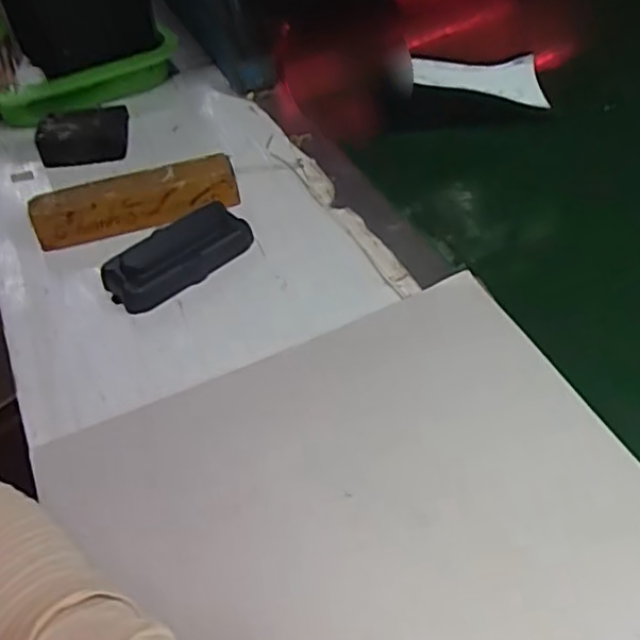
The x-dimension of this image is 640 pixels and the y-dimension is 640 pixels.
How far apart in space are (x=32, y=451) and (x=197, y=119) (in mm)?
355

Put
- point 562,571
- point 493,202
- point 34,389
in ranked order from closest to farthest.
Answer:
point 562,571, point 34,389, point 493,202

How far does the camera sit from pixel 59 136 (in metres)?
0.58

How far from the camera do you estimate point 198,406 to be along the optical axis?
0.42m

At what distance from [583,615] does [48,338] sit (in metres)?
0.36

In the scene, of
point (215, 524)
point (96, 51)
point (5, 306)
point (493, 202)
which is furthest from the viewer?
point (493, 202)

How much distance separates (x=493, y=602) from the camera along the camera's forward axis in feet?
1.06

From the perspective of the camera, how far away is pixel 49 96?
0.61 metres

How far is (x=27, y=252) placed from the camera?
0.53 m

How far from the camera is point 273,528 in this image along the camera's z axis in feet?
1.19

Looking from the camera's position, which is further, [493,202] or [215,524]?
[493,202]

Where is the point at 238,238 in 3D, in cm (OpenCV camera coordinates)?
(-6.1, -6.1, 50.9)

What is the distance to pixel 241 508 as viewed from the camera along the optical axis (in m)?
0.37

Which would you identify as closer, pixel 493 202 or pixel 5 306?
pixel 5 306

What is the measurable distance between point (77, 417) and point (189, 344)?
0.08 metres

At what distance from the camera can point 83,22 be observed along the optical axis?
2.024 ft

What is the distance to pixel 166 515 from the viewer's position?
37.4 centimetres

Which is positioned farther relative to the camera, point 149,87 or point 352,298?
point 149,87

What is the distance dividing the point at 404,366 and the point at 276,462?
0.324 feet

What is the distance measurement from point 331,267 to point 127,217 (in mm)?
161

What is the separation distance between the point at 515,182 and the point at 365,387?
1.532 ft

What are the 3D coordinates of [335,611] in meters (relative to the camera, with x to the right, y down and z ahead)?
(0.008, 0.142, 0.331)

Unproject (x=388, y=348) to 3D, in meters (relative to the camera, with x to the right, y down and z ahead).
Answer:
(0.044, 0.018, 0.434)
